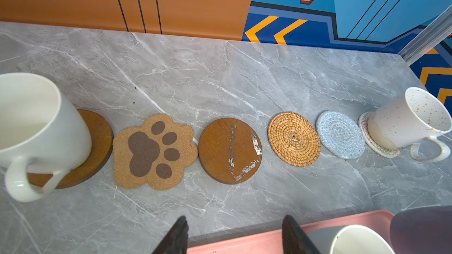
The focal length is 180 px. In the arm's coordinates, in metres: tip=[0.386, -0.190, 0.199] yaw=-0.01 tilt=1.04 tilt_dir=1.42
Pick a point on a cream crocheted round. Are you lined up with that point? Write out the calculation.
Cream crocheted round: at (363, 129)
Where the gripper would land if lowered vertically: (203, 238)
Gap right in the image ≈ 0.329 m
Gap up in the image ≈ 0.187 m
Image right, in the arm's axes = (cos(yaw), sin(yaw)) = (cos(-0.01), sin(-0.01)) = (1.000, -0.010)
Image up, in the arm's axes = (-sin(yaw), cos(yaw)) = (0.010, 1.000)
Move = gap right · image right + gap up · image up = 0.329 · (1.000, -0.010) + 0.187 · (0.010, 1.000) = (0.331, 0.184) m
Target = tip + move = (0.386, -0.190) + (0.331, 0.184) = (0.717, -0.006) m
Length of the move = √(0.331² + 0.184²) = 0.379 m
Lined up (within 0.02 m)? 0.379 ≥ 0.02, so no
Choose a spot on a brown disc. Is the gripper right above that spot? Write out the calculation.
Brown disc: at (102, 144)
Where the gripper would land if lowered vertically: (203, 238)
Gap right in the image ≈ -0.156 m
Gap up in the image ≈ 0.111 m
Image right, in the arm's axes = (cos(yaw), sin(yaw)) = (cos(-0.01), sin(-0.01)) = (1.000, -0.010)
Image up, in the arm's axes = (-sin(yaw), cos(yaw)) = (0.010, 1.000)
Move = gap right · image right + gap up · image up = -0.156 · (1.000, -0.010) + 0.111 · (0.010, 1.000) = (-0.155, 0.113) m
Target = tip + move = (0.386, -0.190) + (-0.155, 0.113) = (0.231, -0.077) m
Length of the move = √((-0.155)² + 0.113²) = 0.192 m
Lined up (within 0.02 m)? 0.192 ≥ 0.02, so no
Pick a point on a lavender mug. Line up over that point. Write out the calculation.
Lavender mug: at (431, 244)
Where the gripper would land if lowered vertically: (203, 238)
Gap right in the image ≈ 0.248 m
Gap up in the image ≈ -0.010 m
Image right, in the arm's axes = (cos(yaw), sin(yaw)) = (cos(-0.01), sin(-0.01)) = (1.000, -0.010)
Image up, in the arm's axes = (-sin(yaw), cos(yaw)) = (0.010, 1.000)
Move = gap right · image right + gap up · image up = 0.248 · (1.000, -0.010) + (-0.010) · (0.010, 1.000) = (0.248, -0.012) m
Target = tip + move = (0.386, -0.190) + (0.248, -0.012) = (0.634, -0.202) m
Length of the move = √(0.248² + (-0.012)²) = 0.248 m
Lined up before the move (within 0.02 m)? 0.248 ≥ 0.02, so no
